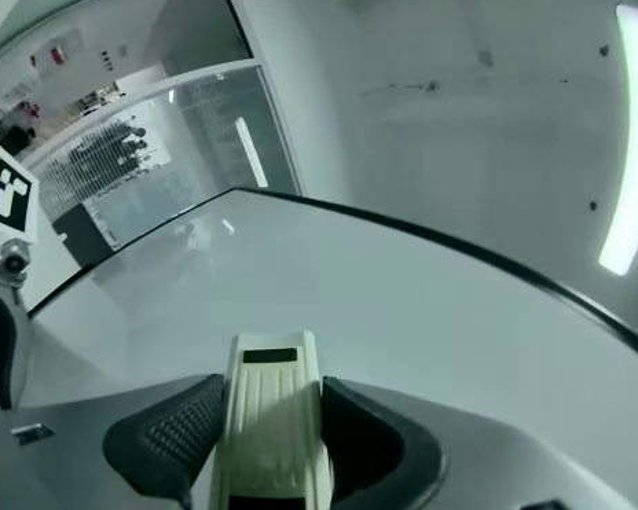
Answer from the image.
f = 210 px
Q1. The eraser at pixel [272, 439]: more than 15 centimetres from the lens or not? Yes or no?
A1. no

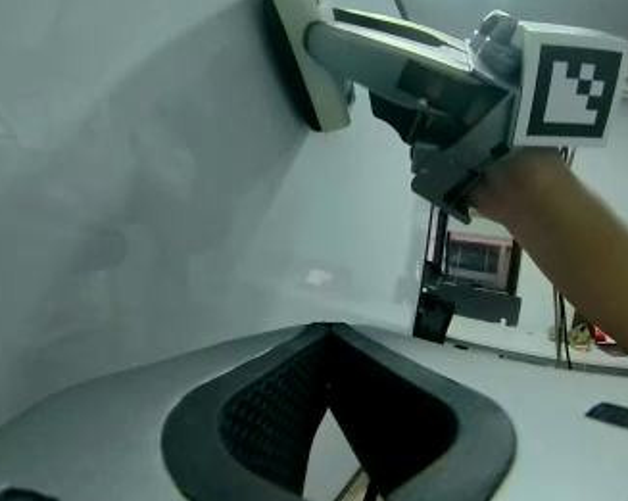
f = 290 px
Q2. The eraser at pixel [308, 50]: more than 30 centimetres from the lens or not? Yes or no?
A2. no

